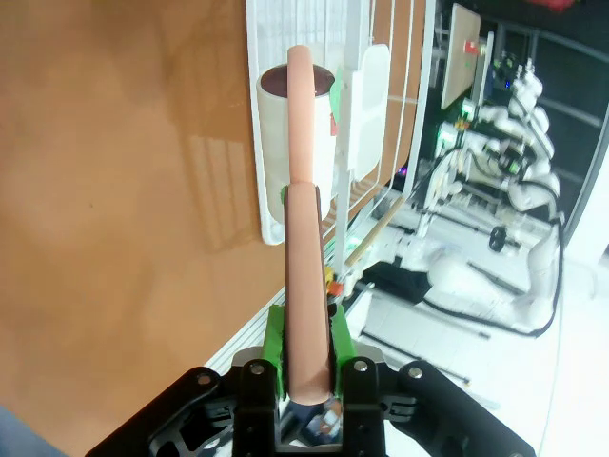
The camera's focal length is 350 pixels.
Operator: Give an estimate of the distance between the pink handle @ (x=306, y=287) and the rack @ (x=381, y=114). In centimetres, please. Tell me briefly.
Robot: Around 32.9 cm.
Operator: How far off is the pink handle @ (x=306, y=287) from whoever took this picture? In centimetres, please. Tell me briefly.
Robot: Roughly 13.2 cm.
Operator: Relative to the camera, is the point at (x=49, y=124) farther off than the rack @ (x=381, y=114)?
Robot: no
Operator: Tell me which of the point at (x=40, y=181) and the point at (x=570, y=153) sits nearer to the lens. Answer in a sentence.
Robot: The point at (x=40, y=181) is closer.
Operator: What's the z-distance of the point at (x=582, y=359) from the camera? In centimetres, please. Answer in a sentence.
Robot: It's roughly 271.8 cm from the lens.
Operator: Please report the distance between the lens and the point at (x=54, y=162). In centimetres, please. Answer in a sentence.
Robot: It's roughly 22.8 cm from the lens.
